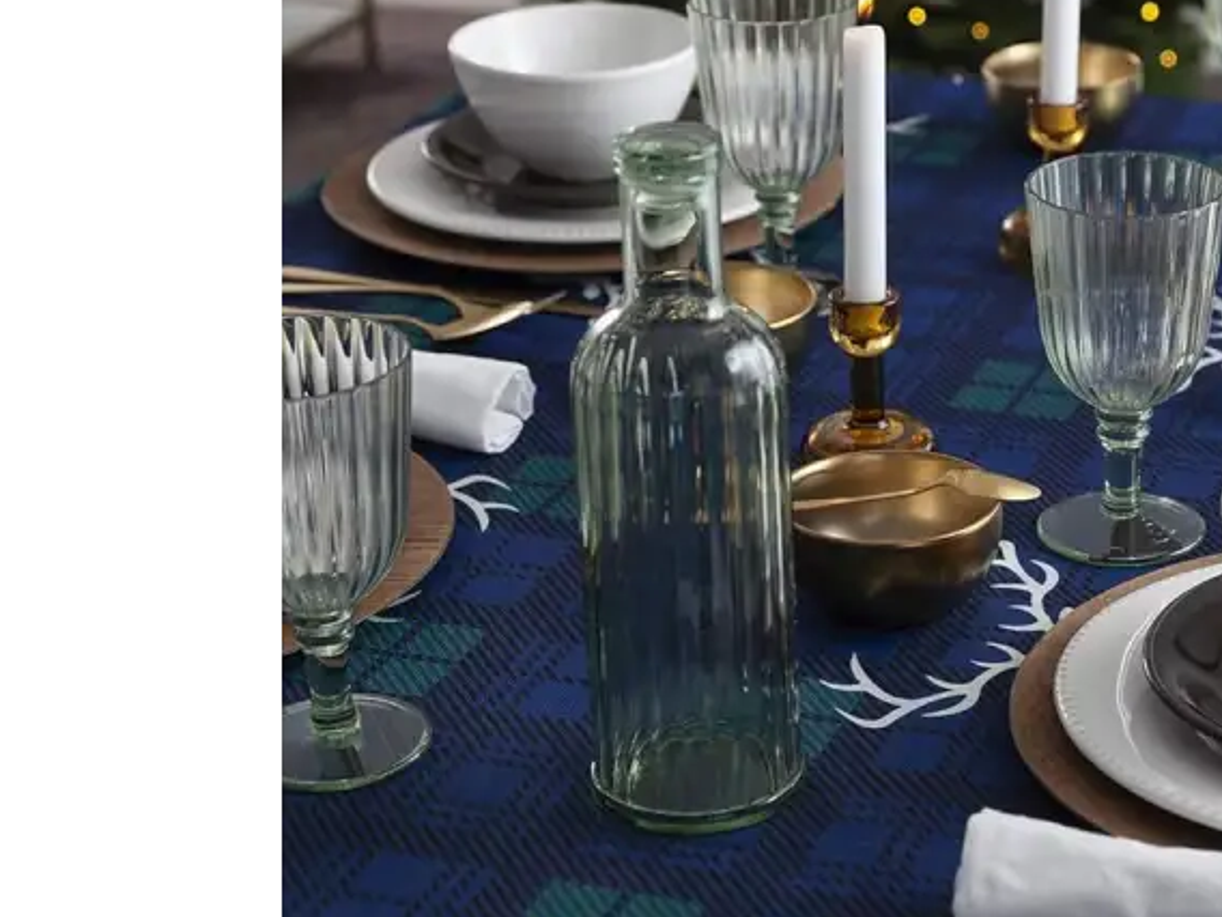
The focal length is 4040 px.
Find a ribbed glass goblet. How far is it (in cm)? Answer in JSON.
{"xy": [340, 545], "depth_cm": 161.6}
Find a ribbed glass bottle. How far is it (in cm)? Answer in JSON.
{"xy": [683, 511], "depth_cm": 161.3}
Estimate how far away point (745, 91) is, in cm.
213.9
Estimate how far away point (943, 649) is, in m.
1.763
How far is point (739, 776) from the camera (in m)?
1.640
